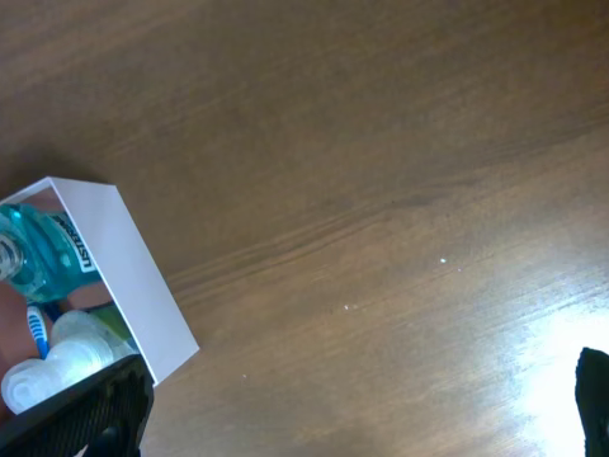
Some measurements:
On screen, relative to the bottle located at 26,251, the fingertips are lower.
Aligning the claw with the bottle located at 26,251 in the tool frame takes 0.225 metres to the left and 0.062 metres down.
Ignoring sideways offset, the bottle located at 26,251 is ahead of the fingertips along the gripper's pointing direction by 0.178 metres.
